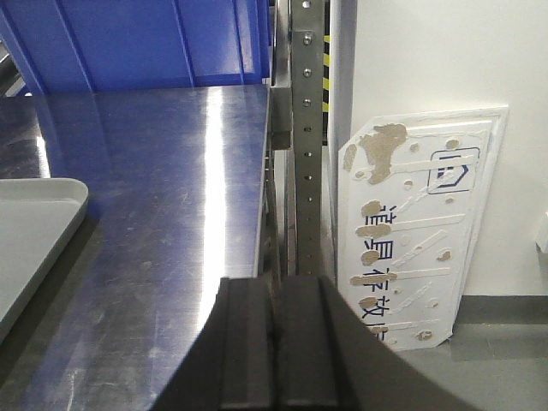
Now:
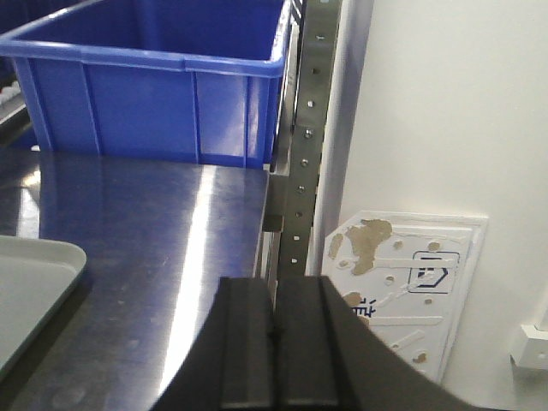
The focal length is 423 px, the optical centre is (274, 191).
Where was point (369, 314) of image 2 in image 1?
[390, 221]
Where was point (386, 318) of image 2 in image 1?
[408, 222]
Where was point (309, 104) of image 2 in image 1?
[304, 4]
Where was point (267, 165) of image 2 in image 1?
[266, 79]
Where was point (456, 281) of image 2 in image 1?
[477, 176]
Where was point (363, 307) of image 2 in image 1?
[383, 215]
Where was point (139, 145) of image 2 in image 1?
[130, 75]
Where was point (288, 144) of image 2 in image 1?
[287, 53]
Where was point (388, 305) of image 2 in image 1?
[408, 209]
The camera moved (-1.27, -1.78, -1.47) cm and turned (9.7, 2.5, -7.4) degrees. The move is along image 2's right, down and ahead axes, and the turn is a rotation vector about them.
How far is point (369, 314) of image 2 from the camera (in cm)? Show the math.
Match in image 1: (390, 221)
Lens distortion: small
Without the rotation = (390, 221) rotated by (-9.7, -2.5, 7.4) degrees = (364, 308)
Parallax in y = 308 − 314 = -6 px, too small to triangulate
Estimated depth ≈ 90.8 cm
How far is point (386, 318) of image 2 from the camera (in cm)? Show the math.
Match in image 1: (408, 222)
Lens distortion: small
Without the rotation = (408, 222) rotated by (-9.7, -2.5, 7.4) degrees = (382, 311)
Parallax in y = 311 − 318 = -7 px, too small to triangulate
Estimated depth ≈ 91.1 cm
